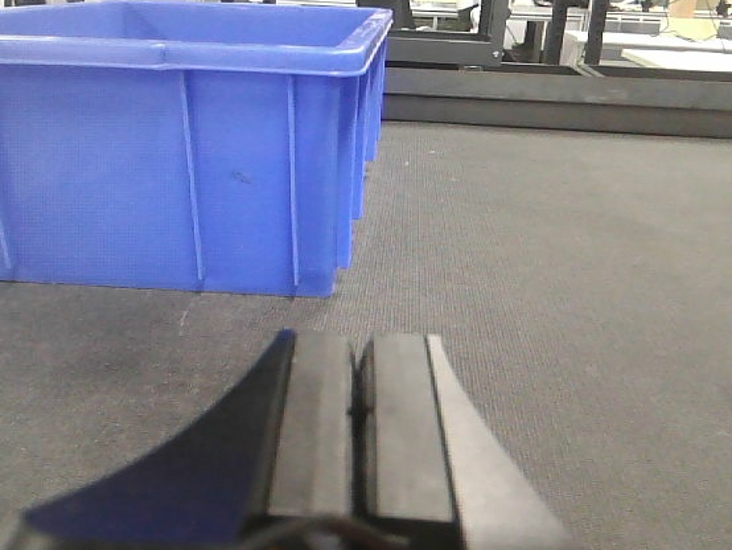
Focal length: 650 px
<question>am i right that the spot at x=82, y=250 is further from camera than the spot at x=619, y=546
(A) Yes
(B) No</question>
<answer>A</answer>
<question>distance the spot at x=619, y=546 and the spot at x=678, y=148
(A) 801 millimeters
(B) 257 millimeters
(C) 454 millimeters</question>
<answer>A</answer>
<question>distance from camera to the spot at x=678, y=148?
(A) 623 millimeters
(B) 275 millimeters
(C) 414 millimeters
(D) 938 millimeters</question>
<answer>D</answer>
